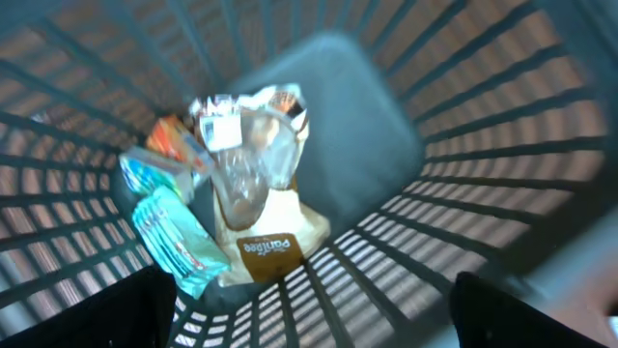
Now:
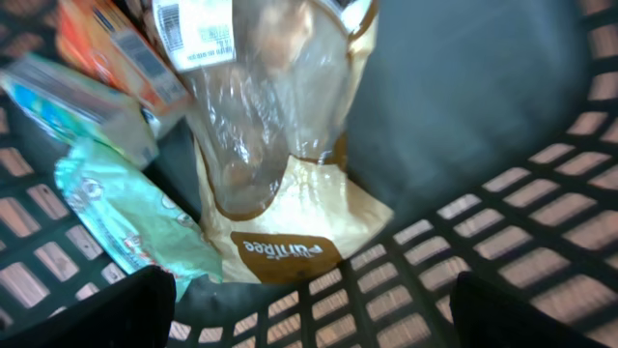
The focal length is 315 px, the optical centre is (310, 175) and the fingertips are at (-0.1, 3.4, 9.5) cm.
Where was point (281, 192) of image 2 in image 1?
[265, 209]
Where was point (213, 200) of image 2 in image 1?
[225, 224]
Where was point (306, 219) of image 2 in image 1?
[279, 222]
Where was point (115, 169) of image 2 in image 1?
[175, 202]
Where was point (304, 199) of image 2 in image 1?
[278, 210]
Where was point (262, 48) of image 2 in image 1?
[254, 139]
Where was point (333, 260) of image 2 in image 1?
[297, 255]
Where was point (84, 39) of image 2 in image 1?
[167, 137]
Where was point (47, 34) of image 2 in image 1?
[141, 137]
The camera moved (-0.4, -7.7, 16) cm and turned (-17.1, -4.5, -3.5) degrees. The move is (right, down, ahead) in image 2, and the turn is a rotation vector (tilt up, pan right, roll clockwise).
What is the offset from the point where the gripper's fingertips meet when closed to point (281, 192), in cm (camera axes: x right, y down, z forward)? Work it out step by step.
In image 1: (265, 209)
Lens distortion: small
Corrected for the turn = (265, 209) rotated by (17.1, 4.5, 3.5) degrees = (291, 112)
Shift in y = 112 - 192 = -80 px
Pixels from centre = 112 - 175 = -63 px
Depth = (focal length * move down - pixels from centre * move ahead) / shift = (315 * (-7.7) - (-63) * 16) / (-80) = (-2425.5 - (-1008)) / (-80) = -1417.5 / (-80) = 17.7 cm
Right of the camera = (x - centre x) * depth / focal length = (281 - 310) * 17.7 / 315 = -1.6 cm
Down from the camera = (y - centre y) * depth / focal length = (192 - 175) * 17.7 / 315 = 1.0 cm
From the fingertips = (right, down, depth) - fingertips = (-1.6, 1.0, 17.7) - (-0.1, 3.4, 9.5) = (-1.5, -2.4, 8.2) cm
If I closed now, would that point be between the fingertips? no
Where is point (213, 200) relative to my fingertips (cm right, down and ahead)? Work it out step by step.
In image 1: (225, 224)
Lens distortion: small
Corrected for the turn = (225, 224) rotated by (17.1, 4.5, 3.5) degrees = (251, 125)
Shift in y = 125 - 200 = -75 px
Pixels from centre = 125 - 175 = -50 px
Depth = (focal length * move down - pixels from centre * move ahead) / shift = (315 * (-7.7) - (-50) * 16) / (-75) = (-2425.5 - (-800)) / (-75) = -1625.5 / (-75) = 21.7 cm
Right of the camera = (x - centre x) * depth / focal length = (213 - 310) * 21.7 / 315 = -6.7 cm
Down from the camera = (y - centre y) * depth / focal length = (200 - 175) * 21.7 / 315 = 1.7 cm
From the fingertips = (right, down, depth) - fingertips = (-6.7, 1.7, 21.7) - (-0.1, 3.4, 9.5) = (-6.6, -1.7, 12.2) cm
If I closed now, would that point be between the fingertips? no
